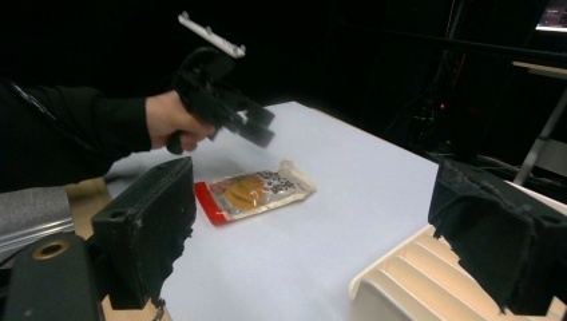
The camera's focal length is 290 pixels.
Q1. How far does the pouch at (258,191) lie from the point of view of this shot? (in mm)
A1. The camera is 391 millimetres from the pouch at (258,191).

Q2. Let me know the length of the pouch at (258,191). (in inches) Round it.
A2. Looks like 6 inches.

